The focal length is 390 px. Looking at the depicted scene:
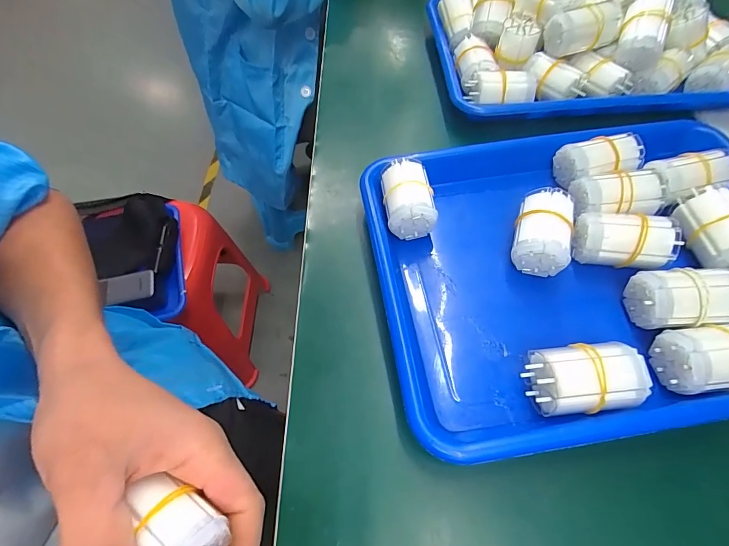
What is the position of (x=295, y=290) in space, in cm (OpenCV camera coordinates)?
(-20.6, 5.2, 114.7)

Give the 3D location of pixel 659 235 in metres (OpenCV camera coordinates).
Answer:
(0.206, -0.026, 0.270)

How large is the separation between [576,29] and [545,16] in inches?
2.30

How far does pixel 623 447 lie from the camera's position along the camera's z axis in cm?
23.8

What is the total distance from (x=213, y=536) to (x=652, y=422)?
239 mm

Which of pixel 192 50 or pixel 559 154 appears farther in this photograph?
pixel 192 50

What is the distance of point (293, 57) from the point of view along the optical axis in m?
0.729

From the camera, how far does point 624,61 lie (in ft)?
1.245

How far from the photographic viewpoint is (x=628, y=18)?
38.3 cm

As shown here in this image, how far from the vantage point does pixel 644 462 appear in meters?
0.234

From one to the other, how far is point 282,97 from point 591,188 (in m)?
0.627

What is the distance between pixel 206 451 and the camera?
19.2cm

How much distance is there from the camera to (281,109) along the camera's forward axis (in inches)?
30.01

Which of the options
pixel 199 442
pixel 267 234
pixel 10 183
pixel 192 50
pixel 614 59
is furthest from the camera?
pixel 267 234

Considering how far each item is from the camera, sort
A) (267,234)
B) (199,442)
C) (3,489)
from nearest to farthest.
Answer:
(199,442) → (3,489) → (267,234)

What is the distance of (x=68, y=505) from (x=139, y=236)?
66.1 cm

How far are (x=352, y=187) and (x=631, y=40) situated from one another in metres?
0.727

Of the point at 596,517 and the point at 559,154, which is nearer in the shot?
the point at 596,517

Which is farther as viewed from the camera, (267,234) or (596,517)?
(267,234)

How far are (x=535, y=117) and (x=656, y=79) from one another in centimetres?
12.1

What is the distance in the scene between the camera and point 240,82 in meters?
0.744

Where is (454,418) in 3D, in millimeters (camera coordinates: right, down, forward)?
(58, 93, 247)
